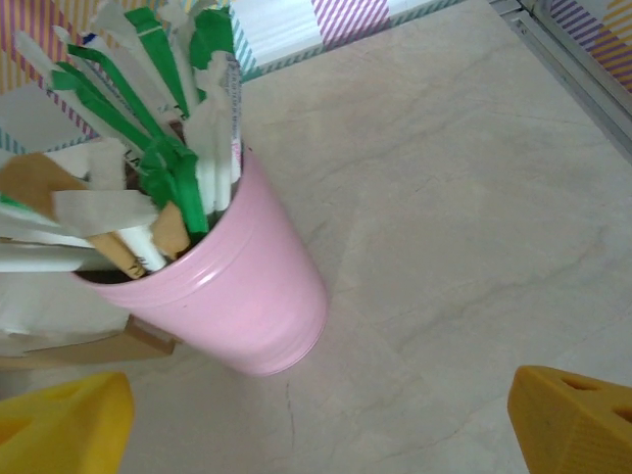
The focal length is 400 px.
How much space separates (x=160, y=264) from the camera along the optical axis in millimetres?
167

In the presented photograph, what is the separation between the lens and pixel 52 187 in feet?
0.387

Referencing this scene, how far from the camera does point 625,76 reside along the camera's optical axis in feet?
1.290

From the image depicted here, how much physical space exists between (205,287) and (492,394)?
19.0 cm

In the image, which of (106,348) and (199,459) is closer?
(199,459)

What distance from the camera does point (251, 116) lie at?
1.516ft

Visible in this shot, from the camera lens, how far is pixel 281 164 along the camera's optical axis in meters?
0.407

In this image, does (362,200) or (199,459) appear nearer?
(199,459)

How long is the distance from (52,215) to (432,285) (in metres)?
0.247

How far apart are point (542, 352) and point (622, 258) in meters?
0.089

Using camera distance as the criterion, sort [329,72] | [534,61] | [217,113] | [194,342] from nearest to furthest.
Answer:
[217,113] < [194,342] < [534,61] < [329,72]

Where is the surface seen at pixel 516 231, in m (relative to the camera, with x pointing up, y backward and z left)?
(0.004, -0.303, -0.151)

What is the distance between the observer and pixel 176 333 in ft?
0.718

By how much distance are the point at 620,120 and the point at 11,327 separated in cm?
52.7

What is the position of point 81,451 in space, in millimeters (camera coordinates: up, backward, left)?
(-41, -75, 45)

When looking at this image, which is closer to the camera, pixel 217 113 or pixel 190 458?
pixel 217 113

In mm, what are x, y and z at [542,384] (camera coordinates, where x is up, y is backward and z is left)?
(-30, -80, -46)

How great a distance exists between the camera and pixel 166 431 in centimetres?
29.2

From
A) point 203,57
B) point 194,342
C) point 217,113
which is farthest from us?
point 194,342

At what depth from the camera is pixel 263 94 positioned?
0.479 meters

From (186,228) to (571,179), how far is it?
0.974 ft

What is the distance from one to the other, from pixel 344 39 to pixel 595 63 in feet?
0.916

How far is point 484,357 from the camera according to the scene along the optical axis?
263mm
